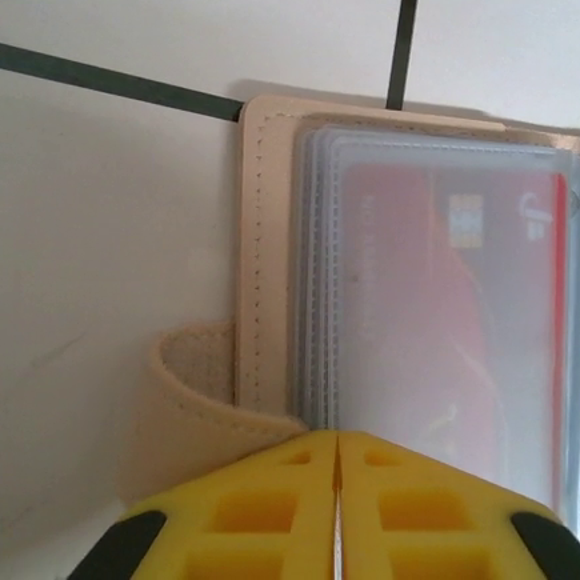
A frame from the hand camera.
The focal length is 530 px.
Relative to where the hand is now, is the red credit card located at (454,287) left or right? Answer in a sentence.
Horizontally, the red credit card located at (454,287) is offset from the gripper to the right.
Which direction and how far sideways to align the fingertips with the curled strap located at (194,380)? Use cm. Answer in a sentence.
Taken left-right from the claw, the curled strap located at (194,380) is located 2.6 centimeters left.
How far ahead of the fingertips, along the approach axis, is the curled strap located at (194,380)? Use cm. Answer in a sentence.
The fingertips would draw even with the curled strap located at (194,380) after a forward move of 0.7 centimeters.
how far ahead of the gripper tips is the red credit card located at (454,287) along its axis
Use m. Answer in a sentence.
The approach depth from the fingertips to the red credit card located at (454,287) is about 0.028 meters.
